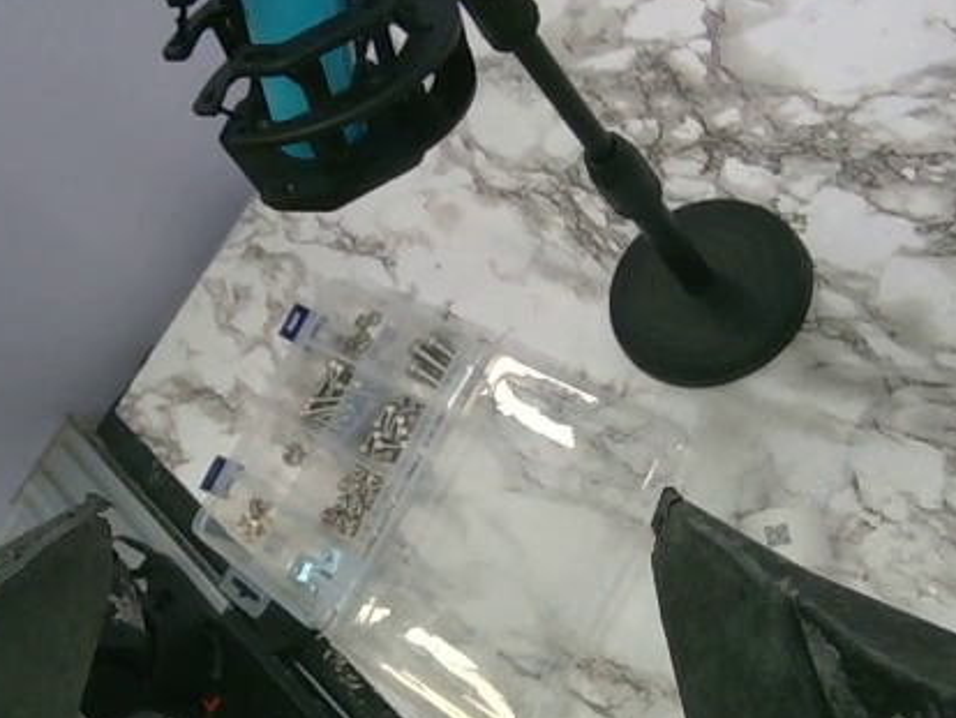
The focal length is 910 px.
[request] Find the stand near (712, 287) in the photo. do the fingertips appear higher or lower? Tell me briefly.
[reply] In the photo, the fingertips appear lower than the stand near (712, 287).
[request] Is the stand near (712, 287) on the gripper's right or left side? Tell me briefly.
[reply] Right, as far as I can tell.
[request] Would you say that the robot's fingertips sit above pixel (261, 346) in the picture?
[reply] No.
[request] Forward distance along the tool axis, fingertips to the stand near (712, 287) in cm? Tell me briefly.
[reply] Looks like 27.7 centimetres.
